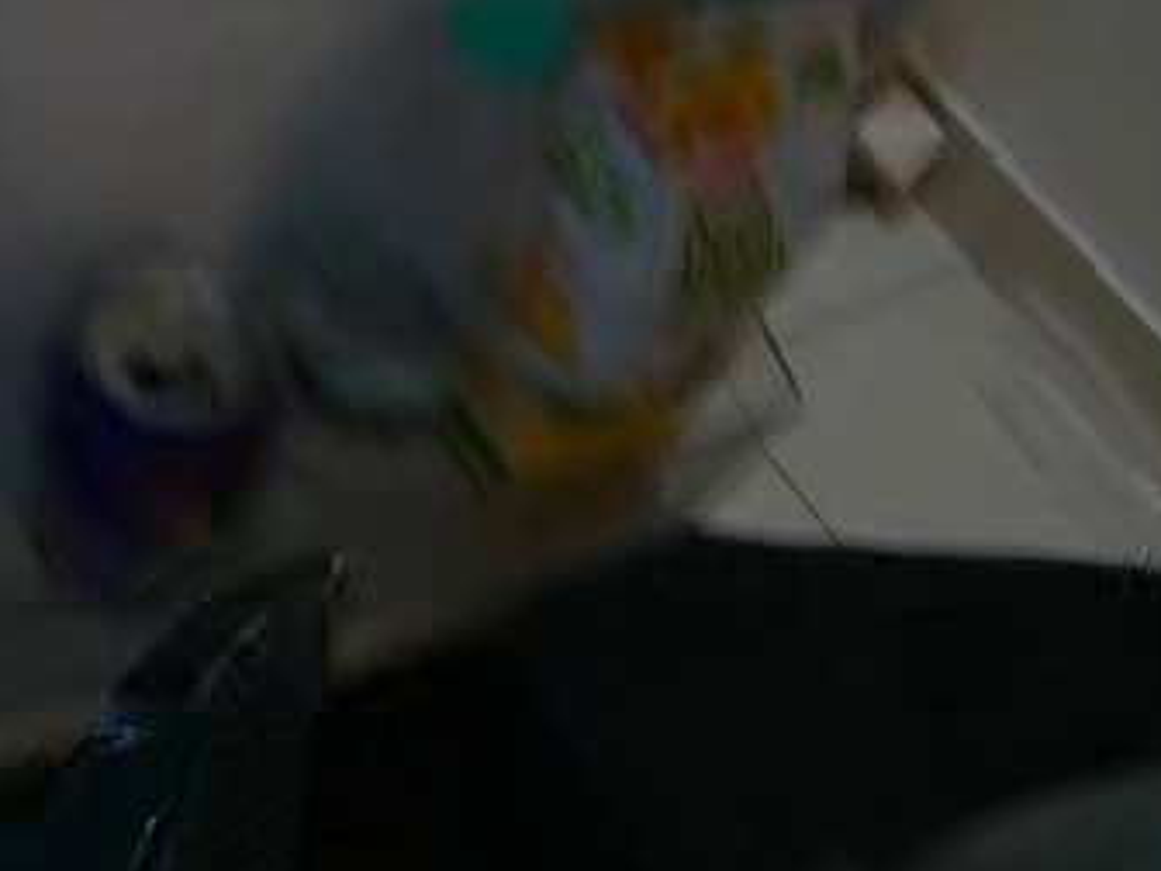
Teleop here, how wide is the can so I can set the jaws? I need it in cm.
Roughly 6.4 cm

